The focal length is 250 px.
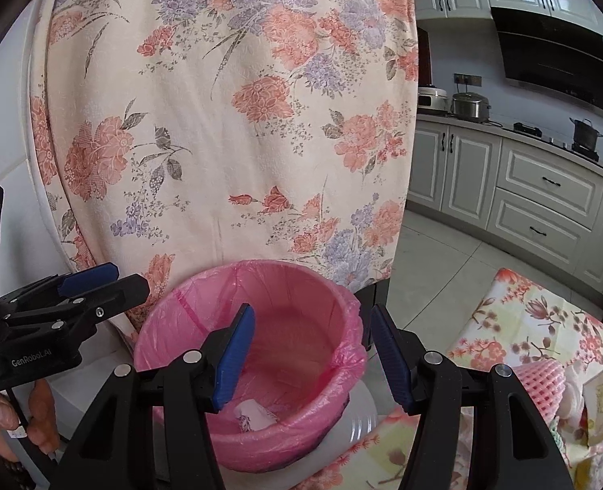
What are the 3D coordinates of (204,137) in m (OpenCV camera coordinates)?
(-0.129, -0.141, 0.289)

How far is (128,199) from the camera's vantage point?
0.240 metres

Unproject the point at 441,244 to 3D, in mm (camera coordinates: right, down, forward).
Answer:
(915, -6, 1451)

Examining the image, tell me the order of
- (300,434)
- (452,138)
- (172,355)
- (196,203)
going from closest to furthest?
(300,434), (172,355), (196,203), (452,138)

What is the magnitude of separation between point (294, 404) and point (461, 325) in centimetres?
94.9

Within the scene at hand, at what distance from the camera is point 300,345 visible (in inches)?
14.82

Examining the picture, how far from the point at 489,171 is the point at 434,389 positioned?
166.4cm

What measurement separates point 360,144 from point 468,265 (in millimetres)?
1241

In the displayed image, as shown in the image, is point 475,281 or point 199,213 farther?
point 475,281

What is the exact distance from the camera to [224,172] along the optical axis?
32.5 cm

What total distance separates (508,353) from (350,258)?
0.380 m

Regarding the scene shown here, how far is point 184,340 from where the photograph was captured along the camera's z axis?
0.300m

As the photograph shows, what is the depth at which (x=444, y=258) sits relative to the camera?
133.6 cm

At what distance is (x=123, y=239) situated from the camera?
24.1 cm

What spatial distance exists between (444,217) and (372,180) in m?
1.455

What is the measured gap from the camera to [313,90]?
0.334 m

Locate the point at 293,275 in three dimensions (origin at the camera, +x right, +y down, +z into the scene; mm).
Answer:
(-11, 39, 316)

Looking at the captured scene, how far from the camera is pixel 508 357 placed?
0.210 m

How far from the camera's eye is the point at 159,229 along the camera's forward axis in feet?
0.968

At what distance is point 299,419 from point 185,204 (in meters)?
0.290

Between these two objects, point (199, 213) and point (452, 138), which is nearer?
point (199, 213)

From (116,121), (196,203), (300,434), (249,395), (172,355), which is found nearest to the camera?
(300,434)

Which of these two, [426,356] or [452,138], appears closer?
[426,356]
